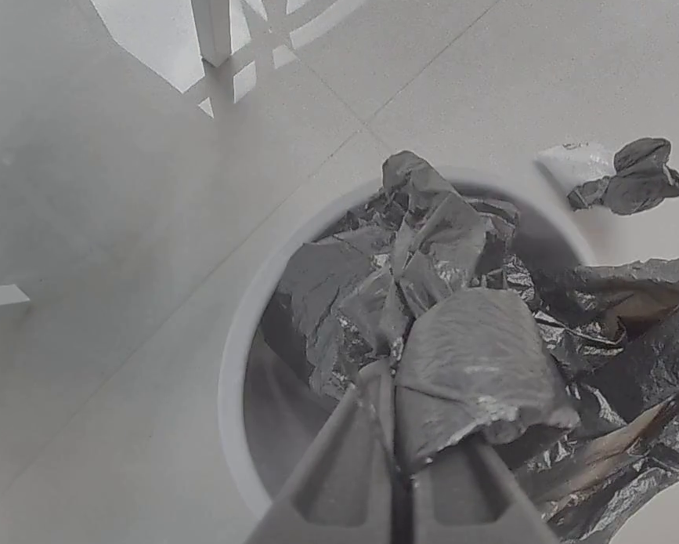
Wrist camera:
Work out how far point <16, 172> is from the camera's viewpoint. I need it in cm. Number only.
35.8

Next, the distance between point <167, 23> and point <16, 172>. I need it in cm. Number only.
23.0

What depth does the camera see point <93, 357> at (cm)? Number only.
38.6

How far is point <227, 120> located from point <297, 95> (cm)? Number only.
8.3

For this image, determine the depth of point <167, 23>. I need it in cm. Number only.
38.2

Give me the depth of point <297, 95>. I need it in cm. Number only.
41.9

